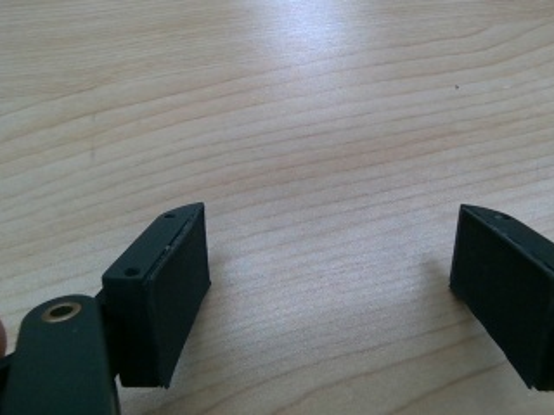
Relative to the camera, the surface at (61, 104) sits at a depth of 14.5 centimeters.
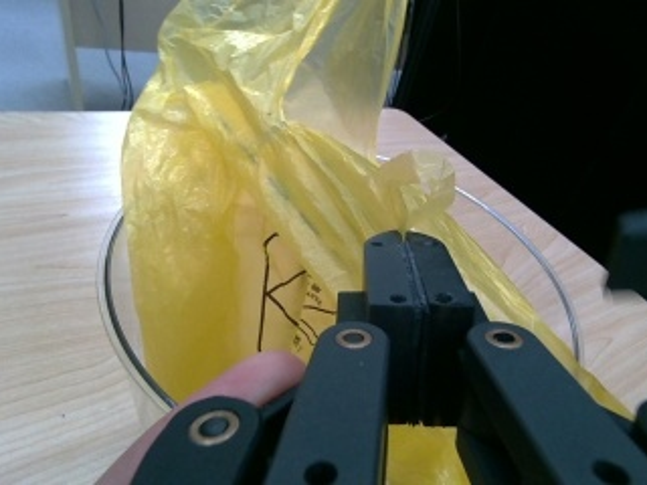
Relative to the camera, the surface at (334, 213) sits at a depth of 15.5 centimeters.
